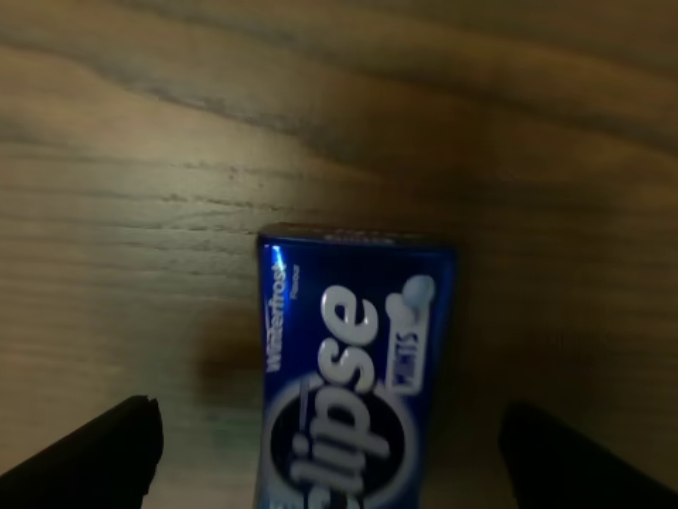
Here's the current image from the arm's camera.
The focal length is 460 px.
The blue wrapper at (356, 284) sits 28 mm from the gripper's fingertips.
